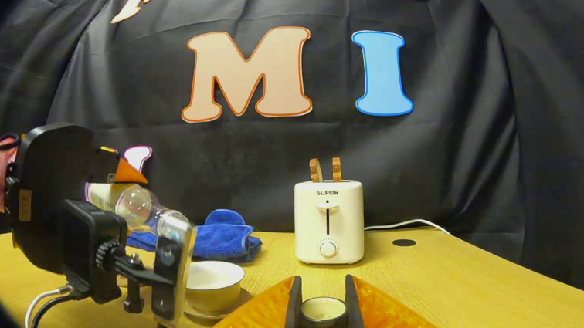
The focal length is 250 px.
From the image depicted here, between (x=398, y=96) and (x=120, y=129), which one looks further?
(x=120, y=129)

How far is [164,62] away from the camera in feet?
2.28

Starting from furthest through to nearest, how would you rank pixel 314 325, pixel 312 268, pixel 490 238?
1. pixel 490 238
2. pixel 312 268
3. pixel 314 325

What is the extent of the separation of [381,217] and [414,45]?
60.8 cm

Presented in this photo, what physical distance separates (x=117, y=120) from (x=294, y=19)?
2.399 ft

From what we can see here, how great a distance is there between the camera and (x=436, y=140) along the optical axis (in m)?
0.60

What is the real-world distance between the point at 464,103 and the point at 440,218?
0.40m

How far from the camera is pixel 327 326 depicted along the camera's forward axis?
102 millimetres

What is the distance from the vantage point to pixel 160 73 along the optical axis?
2.292 ft

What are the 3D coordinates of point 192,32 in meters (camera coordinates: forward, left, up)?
(0.675, 0.350, 0.496)

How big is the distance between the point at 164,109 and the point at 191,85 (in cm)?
12.8

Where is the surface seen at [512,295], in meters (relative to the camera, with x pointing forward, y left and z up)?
(0.175, -0.275, -0.195)

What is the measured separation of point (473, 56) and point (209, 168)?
36.16 inches

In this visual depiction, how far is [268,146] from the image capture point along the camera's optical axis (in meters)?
0.67

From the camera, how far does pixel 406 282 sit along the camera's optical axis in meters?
0.30

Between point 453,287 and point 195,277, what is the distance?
0.35 m

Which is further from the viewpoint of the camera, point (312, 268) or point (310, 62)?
point (310, 62)

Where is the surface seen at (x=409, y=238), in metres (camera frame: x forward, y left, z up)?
(0.542, -0.291, -0.213)

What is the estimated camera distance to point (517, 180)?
19.47 inches

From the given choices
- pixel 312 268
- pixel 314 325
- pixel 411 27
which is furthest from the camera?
pixel 411 27

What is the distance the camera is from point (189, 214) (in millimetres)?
726

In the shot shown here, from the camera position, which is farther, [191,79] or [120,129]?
[120,129]

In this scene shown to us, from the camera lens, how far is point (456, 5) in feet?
1.88
